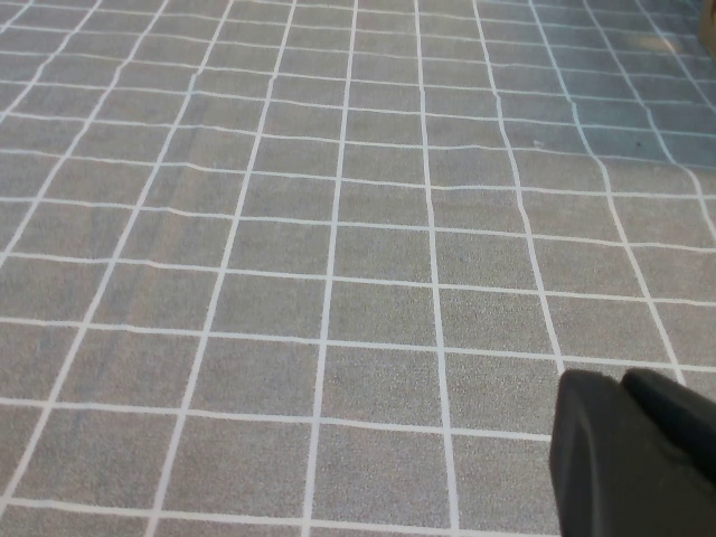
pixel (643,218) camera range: 353mm
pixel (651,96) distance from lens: 457mm
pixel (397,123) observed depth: 412mm
